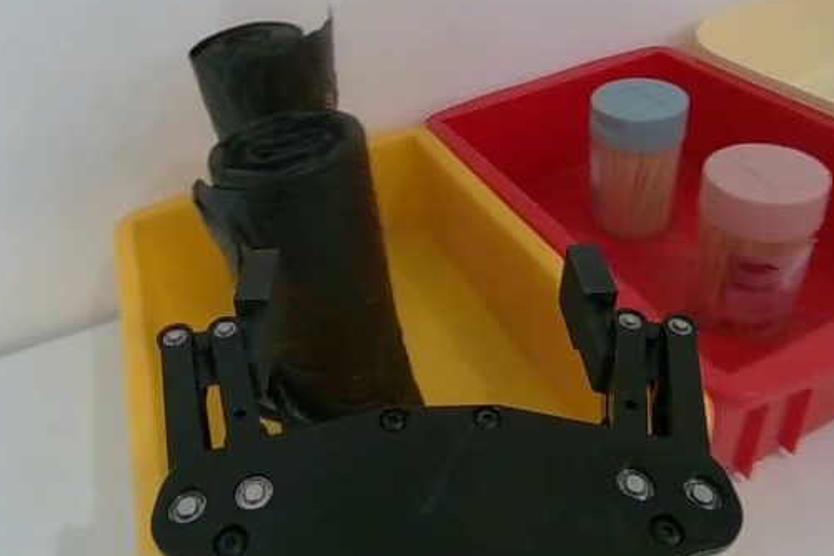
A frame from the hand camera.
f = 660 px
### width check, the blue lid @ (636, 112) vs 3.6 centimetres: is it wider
yes

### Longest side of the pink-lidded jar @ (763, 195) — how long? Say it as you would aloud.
nine centimetres

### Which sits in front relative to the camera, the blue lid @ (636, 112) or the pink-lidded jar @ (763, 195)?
the pink-lidded jar

